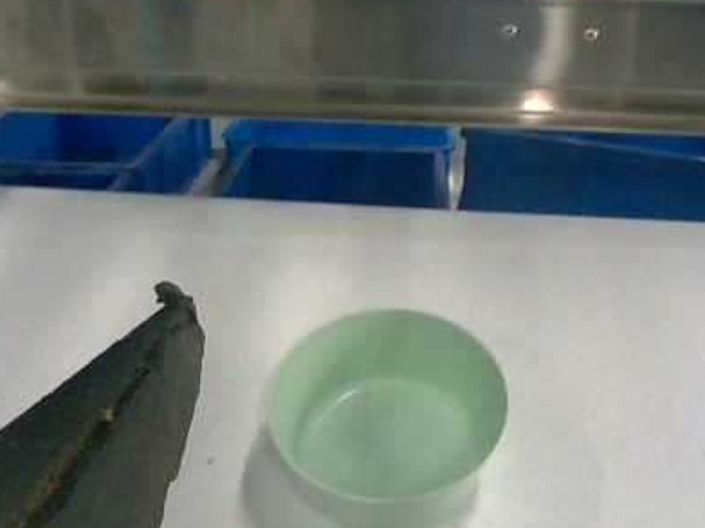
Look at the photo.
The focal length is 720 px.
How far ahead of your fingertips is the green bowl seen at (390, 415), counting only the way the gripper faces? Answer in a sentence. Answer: Counting only the direction the gripper points, the green bowl seen at (390, 415) is ahead of the jaw tips by 19.9 cm.
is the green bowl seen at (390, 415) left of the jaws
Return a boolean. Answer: true
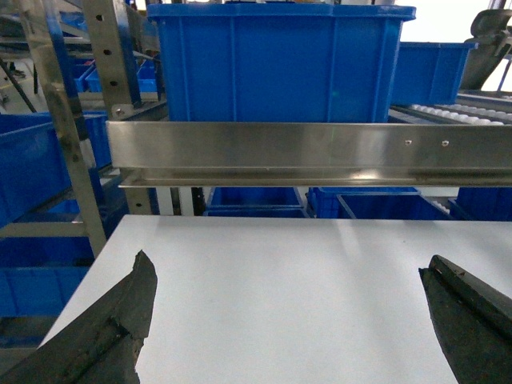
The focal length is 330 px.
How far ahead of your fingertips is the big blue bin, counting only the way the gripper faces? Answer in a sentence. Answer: Counting only the direction the gripper points, the big blue bin is ahead of the jaw tips by 41.0 cm.
